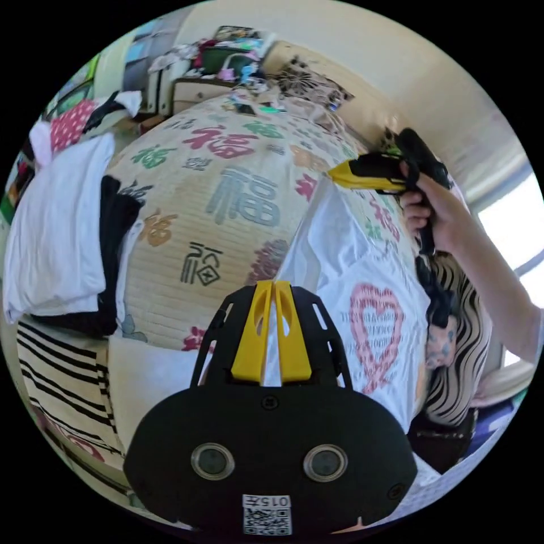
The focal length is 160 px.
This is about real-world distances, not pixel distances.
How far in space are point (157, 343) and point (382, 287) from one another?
61.3 cm

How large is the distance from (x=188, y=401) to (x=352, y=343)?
0.40m

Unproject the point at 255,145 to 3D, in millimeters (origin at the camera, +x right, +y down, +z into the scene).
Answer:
(-69, -476, 456)

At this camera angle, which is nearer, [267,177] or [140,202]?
[140,202]

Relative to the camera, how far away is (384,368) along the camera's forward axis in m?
0.39

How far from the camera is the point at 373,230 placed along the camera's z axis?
1.842 feet

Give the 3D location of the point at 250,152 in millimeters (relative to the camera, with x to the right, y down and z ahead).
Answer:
(-80, -414, 428)

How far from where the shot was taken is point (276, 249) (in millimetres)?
346

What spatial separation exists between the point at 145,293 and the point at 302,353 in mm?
278

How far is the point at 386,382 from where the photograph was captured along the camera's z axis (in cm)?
37.8

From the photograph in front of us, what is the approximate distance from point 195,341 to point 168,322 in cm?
5.7

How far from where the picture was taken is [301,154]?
560 mm

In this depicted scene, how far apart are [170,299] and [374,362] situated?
53.1cm

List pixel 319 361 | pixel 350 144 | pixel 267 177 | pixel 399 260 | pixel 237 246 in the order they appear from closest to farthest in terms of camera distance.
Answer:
pixel 319 361
pixel 237 246
pixel 267 177
pixel 399 260
pixel 350 144

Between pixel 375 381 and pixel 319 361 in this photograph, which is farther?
pixel 375 381

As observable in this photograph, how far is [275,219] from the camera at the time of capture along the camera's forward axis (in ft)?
1.22

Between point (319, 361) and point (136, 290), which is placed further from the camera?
point (136, 290)

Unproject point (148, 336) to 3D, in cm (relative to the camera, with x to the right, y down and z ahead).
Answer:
(-20.8, 9.5, 20.4)

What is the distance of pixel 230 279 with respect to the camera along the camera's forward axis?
0.29m

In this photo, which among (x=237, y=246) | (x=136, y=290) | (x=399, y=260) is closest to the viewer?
(x=136, y=290)

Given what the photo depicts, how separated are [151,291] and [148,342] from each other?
0.09 metres

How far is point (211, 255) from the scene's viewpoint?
0.28m

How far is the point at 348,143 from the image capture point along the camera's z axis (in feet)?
3.34
